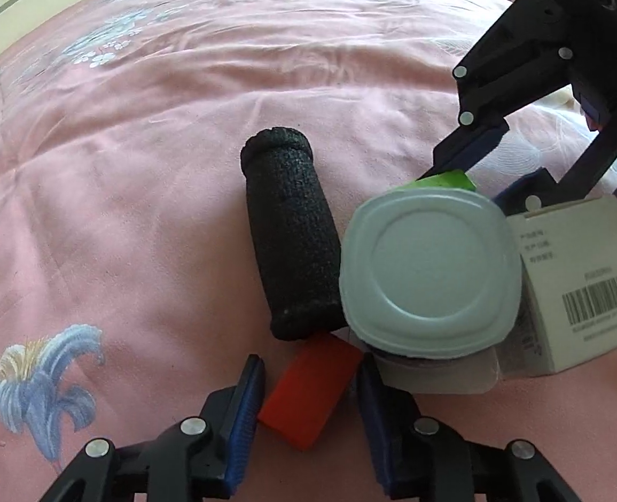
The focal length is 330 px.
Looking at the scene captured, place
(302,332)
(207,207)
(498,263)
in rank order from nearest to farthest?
(498,263) < (302,332) < (207,207)

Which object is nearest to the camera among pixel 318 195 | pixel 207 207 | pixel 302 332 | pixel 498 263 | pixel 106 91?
pixel 498 263

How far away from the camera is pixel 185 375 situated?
0.349 ft

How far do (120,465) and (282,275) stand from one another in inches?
3.04

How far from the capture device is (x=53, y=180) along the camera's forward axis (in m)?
0.18

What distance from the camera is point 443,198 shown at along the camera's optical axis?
7.8cm

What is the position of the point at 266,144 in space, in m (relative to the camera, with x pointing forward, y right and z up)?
(0.135, -0.018, 0.046)

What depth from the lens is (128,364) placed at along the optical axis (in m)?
0.11

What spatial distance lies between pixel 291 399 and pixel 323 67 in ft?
0.74

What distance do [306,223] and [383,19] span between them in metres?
0.32

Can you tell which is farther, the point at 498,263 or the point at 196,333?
the point at 196,333

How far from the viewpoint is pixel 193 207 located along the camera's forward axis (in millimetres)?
150

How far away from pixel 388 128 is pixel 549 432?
0.576 feet

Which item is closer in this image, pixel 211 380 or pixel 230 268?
pixel 211 380

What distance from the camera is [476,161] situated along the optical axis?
0.451 feet

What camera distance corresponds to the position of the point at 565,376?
3.89 inches

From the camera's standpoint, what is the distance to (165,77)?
233mm

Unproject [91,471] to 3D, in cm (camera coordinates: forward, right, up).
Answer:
(5.1, -5.2, -4.9)

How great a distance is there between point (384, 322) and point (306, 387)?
0.04 m

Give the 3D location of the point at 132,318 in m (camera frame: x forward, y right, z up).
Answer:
(0.117, -0.072, -0.026)

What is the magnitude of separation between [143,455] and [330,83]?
9.12 inches

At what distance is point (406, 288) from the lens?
0.07 m
